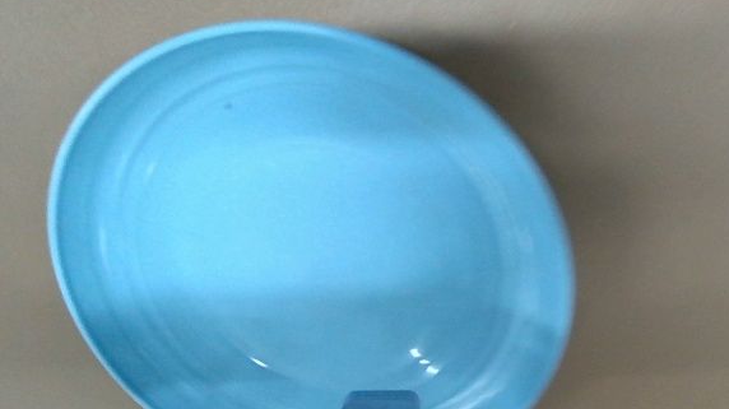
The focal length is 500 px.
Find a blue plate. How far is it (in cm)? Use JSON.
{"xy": [296, 222], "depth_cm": 19.7}
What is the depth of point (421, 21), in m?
0.167
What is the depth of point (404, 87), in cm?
16.3
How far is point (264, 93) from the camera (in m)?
0.172
